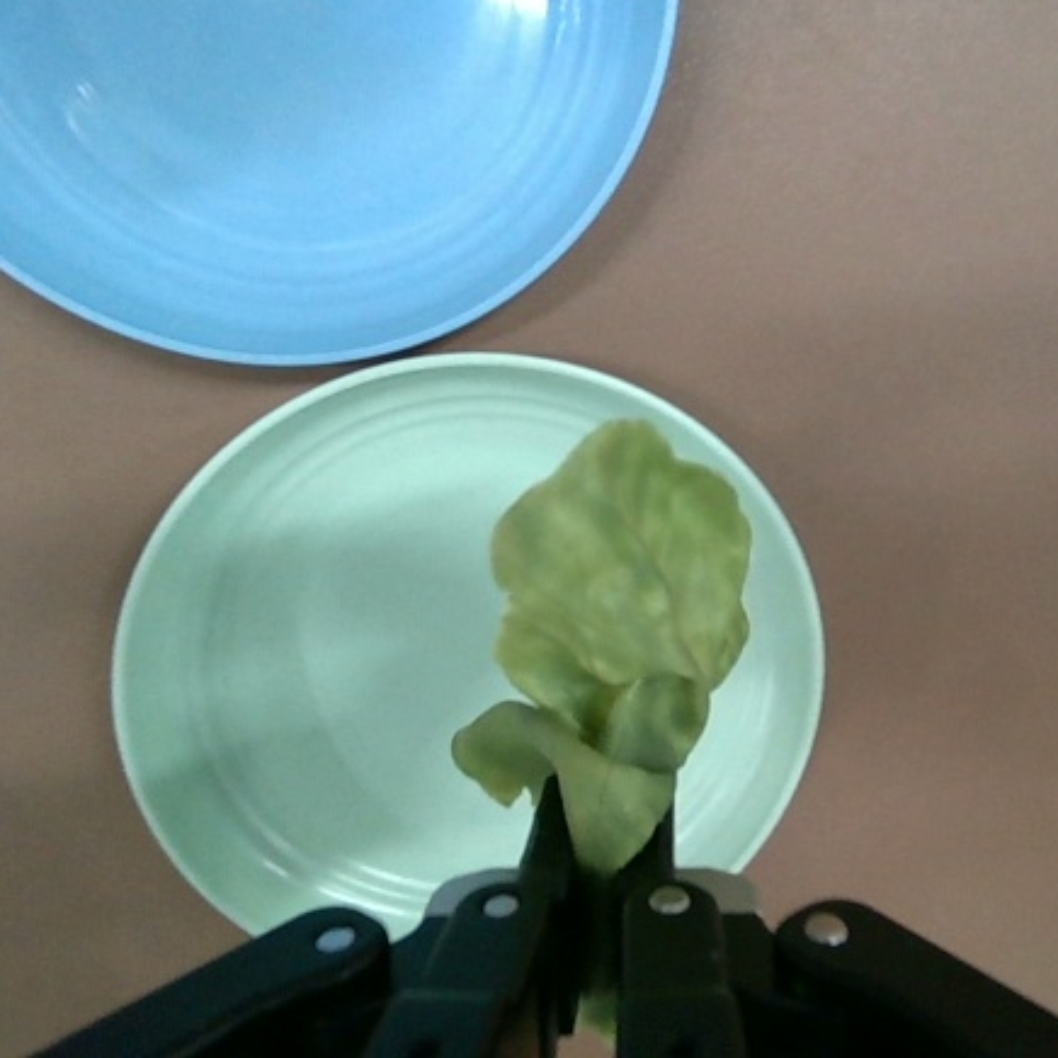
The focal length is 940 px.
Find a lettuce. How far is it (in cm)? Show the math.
Location: (624, 554)
Edges: (525, 791), (678, 458)
Size in pixels = sqrt((678 - 525)^2 + (791 - 458)^2) = 366 px
Real size: about 5.9 cm
Depth = focal length * real size / size in pixels = 940 * 5.9 / 366 = 15.2 cm
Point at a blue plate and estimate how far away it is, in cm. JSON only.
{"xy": [294, 129], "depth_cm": 24.4}
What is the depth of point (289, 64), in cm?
24.0
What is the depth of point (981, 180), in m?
0.282
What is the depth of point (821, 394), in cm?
29.0
